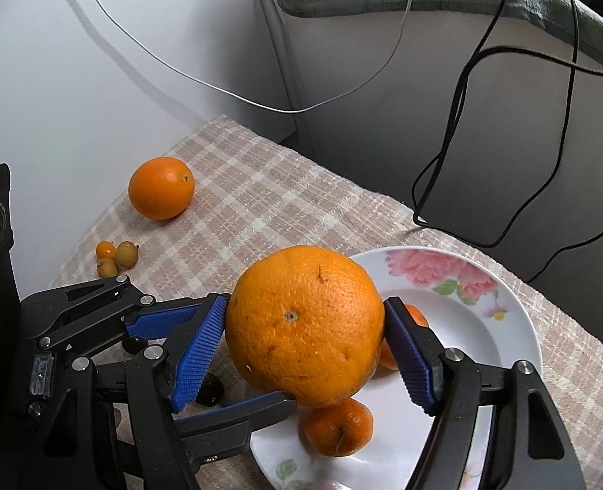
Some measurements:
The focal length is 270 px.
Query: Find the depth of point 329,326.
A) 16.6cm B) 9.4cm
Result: B
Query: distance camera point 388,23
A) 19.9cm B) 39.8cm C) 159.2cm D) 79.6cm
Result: A
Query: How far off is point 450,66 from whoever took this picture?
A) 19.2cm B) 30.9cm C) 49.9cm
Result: A
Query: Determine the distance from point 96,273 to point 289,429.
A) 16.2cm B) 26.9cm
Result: B
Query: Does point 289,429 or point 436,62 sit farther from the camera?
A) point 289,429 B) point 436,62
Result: B
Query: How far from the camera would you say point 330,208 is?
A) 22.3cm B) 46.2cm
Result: A
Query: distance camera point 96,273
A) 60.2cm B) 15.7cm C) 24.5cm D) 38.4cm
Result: C
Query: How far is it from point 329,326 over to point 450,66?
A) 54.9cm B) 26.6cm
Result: B
